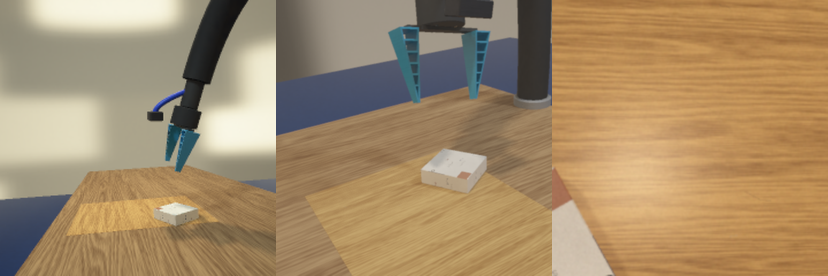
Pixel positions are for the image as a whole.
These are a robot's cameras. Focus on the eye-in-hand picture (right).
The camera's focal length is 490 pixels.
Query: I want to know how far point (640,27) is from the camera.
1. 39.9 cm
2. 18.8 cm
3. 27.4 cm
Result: 3.
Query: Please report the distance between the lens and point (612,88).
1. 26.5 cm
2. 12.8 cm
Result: 1.
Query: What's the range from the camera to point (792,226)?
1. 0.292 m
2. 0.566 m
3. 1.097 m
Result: 1.
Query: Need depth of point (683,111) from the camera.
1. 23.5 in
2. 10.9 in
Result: 2.
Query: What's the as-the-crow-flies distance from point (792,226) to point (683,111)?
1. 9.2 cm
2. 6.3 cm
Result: 1.
